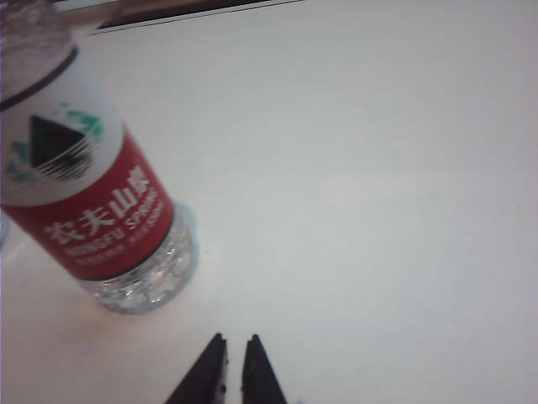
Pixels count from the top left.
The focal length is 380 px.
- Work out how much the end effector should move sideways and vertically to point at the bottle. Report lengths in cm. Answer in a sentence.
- Go 6.7 cm to the left and 0.8 cm up.
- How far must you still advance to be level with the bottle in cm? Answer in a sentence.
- The bottle is 6.6 cm ahead.
